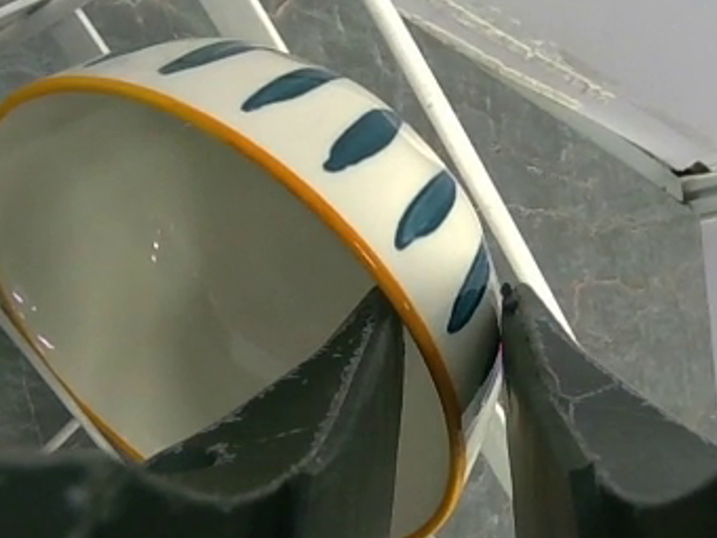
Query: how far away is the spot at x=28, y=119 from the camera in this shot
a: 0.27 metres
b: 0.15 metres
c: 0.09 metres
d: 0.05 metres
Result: b
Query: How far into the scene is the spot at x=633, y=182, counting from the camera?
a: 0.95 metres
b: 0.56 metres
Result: b
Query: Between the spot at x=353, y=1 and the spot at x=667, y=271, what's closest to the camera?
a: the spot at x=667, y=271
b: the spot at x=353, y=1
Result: b
